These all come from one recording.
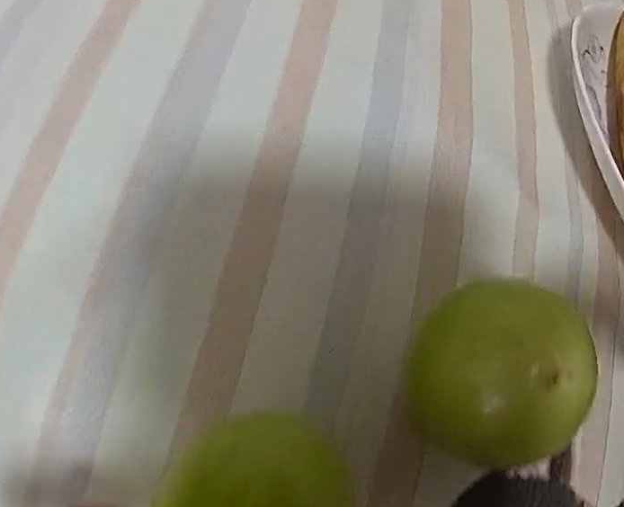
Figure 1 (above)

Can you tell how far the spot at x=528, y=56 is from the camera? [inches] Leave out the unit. 10.2
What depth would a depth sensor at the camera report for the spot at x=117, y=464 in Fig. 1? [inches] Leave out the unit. 5.6
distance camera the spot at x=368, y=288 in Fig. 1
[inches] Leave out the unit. 7.3
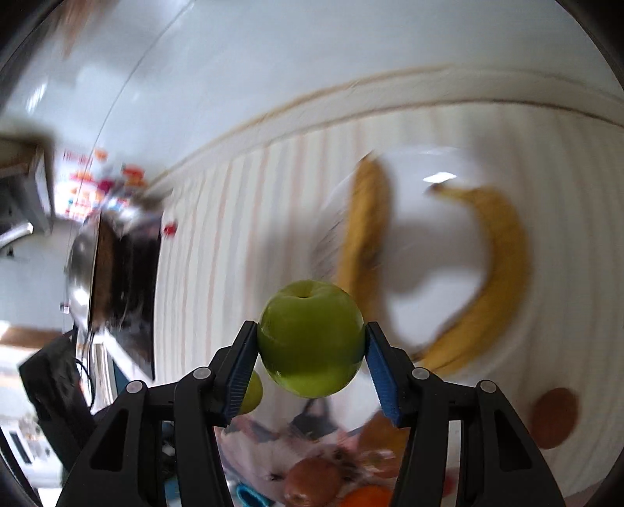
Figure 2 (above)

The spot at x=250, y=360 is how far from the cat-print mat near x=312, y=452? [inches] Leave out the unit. 8.6
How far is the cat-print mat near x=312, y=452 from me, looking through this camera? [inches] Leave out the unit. 8.8
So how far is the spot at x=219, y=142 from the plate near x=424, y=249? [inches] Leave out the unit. 13.4
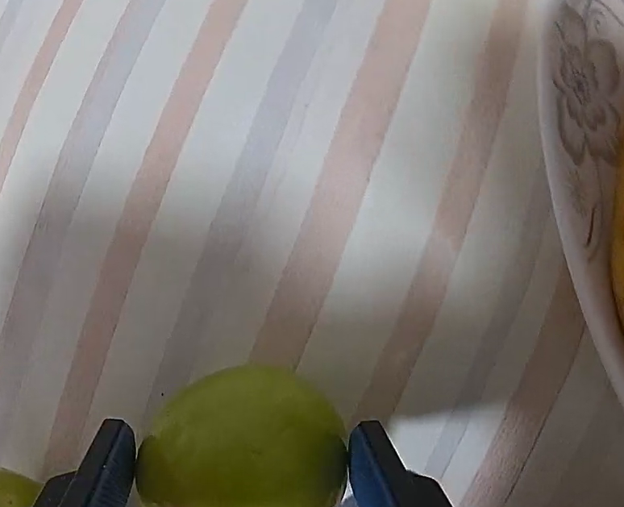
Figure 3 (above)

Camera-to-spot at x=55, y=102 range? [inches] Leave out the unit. 7.2
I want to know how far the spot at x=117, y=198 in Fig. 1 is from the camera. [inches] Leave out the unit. 6.9
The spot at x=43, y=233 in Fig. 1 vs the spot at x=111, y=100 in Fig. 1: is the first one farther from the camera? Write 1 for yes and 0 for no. 0
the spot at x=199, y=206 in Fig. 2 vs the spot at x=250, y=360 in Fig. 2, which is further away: spot at x=199, y=206 in Fig. 2
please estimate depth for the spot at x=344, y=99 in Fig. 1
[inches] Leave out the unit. 8.4
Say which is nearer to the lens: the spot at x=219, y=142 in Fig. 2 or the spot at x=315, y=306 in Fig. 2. spot at x=315, y=306 in Fig. 2
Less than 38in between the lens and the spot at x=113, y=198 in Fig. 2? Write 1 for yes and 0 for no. 1
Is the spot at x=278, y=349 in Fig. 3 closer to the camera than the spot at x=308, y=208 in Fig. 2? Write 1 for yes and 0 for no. 1
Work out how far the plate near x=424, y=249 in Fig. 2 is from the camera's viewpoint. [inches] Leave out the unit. 7.8
